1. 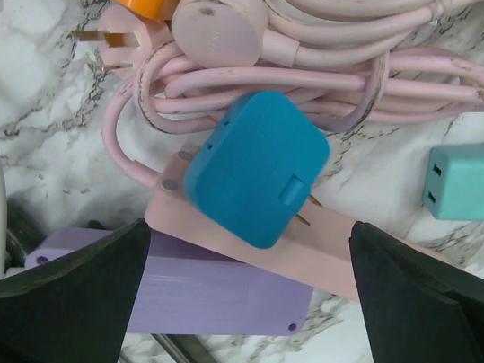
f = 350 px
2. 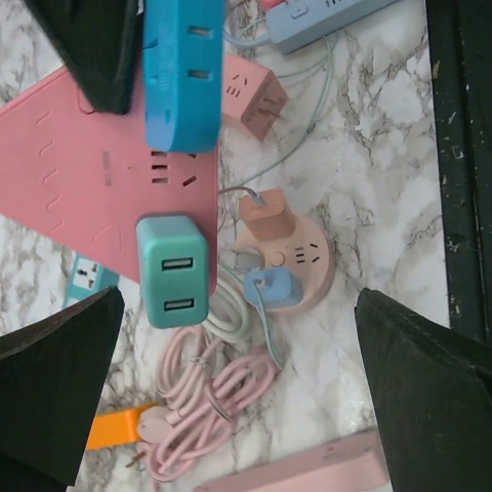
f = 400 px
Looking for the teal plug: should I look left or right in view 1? Right
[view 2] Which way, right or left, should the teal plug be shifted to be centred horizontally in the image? Right
